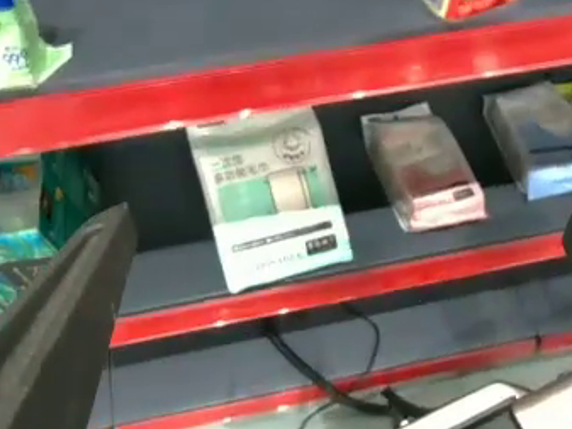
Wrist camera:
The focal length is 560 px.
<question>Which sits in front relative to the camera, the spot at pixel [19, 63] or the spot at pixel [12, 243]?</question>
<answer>spot at pixel [19, 63]</answer>
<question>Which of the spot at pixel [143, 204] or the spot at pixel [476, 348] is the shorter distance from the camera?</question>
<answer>spot at pixel [143, 204]</answer>
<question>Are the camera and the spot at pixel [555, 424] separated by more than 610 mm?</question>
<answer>no</answer>
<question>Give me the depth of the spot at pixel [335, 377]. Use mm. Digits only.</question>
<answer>1090</answer>
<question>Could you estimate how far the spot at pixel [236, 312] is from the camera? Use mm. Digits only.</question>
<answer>754</answer>
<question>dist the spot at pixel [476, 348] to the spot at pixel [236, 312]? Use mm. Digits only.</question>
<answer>598</answer>
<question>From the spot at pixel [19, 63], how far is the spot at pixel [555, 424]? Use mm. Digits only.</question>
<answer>410</answer>
